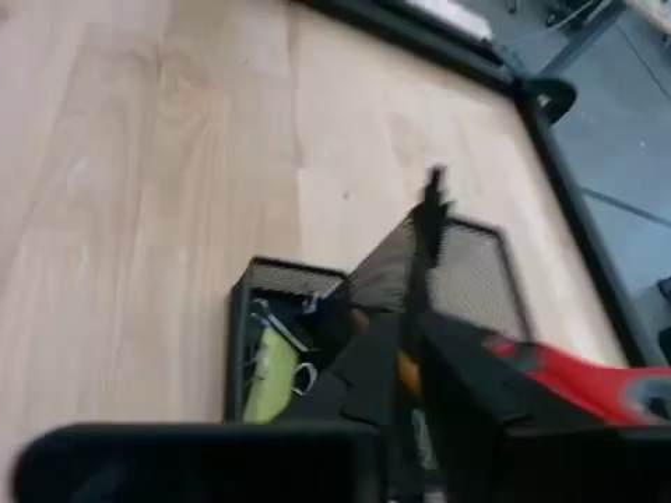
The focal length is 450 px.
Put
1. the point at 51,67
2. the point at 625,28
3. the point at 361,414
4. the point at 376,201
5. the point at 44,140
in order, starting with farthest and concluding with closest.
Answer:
1. the point at 625,28
2. the point at 376,201
3. the point at 51,67
4. the point at 44,140
5. the point at 361,414

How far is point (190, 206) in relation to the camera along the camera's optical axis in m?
0.259

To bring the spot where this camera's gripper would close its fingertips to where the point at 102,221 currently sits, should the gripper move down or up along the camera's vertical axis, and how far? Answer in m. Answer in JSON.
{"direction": "up", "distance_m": 0.034}

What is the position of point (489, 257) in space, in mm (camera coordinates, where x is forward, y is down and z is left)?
(205, 3, -71)

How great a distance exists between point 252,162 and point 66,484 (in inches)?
10.76

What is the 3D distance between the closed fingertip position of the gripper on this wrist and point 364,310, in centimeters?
10.0

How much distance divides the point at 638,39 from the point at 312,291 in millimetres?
5684

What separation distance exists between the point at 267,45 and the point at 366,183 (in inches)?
5.63

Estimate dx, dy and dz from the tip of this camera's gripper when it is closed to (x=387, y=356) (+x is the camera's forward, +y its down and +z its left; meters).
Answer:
(-0.029, 0.000, 0.007)

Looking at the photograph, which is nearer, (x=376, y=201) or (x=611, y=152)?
(x=376, y=201)

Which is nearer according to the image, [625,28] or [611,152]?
[611,152]

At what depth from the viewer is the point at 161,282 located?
0.750 ft

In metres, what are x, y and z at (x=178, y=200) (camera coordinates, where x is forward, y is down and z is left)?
(0.257, -0.028, 0.087)

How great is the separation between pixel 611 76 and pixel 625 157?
1.237m

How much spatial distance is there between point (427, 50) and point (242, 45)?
219 millimetres

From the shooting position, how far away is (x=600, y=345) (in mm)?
373

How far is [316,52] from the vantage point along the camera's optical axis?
0.396m

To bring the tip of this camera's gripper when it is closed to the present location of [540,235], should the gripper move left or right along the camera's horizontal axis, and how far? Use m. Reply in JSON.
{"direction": "right", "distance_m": 0.177}

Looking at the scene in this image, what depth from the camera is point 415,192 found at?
1.187 ft

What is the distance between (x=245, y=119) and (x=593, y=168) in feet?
9.380

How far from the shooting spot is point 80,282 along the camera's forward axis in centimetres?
21.2

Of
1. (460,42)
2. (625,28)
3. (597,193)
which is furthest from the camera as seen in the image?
(625,28)

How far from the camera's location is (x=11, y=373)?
0.598ft

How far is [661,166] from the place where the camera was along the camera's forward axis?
3196 millimetres

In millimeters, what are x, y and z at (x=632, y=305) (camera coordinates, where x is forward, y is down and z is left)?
(403, 50, -275)

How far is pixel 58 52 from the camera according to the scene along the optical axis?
271 millimetres

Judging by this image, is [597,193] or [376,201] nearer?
[376,201]
